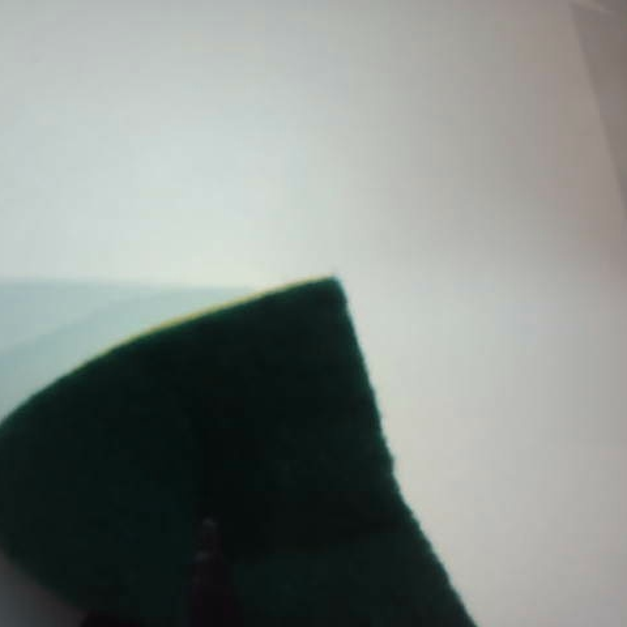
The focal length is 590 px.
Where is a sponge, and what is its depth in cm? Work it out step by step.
Location: (233, 414)
Endpoints: (43, 583), (386, 448)
Span in pixels = √((386 - 43)² + (583 - 448)²) = 369 px
True span ≈ 5.4 cm
Distance = focal length × true span / span in pixels = 590 × 5.4 / 369 = 8.6 cm
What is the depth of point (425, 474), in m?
0.13
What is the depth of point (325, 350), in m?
0.09
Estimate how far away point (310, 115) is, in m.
0.14
